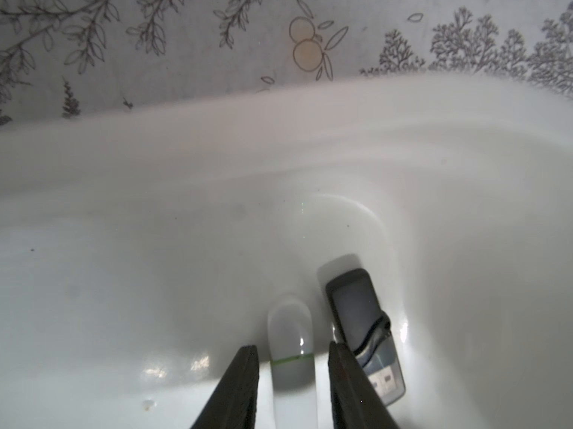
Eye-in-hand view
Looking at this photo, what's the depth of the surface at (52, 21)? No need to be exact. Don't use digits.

Three inches

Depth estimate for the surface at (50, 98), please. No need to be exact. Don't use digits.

Three inches

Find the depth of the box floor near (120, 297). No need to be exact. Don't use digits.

Three inches

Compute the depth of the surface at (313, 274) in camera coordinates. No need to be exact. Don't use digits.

Four inches

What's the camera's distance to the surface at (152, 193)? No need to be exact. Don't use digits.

Three inches

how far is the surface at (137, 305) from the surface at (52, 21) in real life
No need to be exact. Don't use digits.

Three inches

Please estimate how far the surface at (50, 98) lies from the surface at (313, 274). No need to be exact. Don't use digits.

Four inches

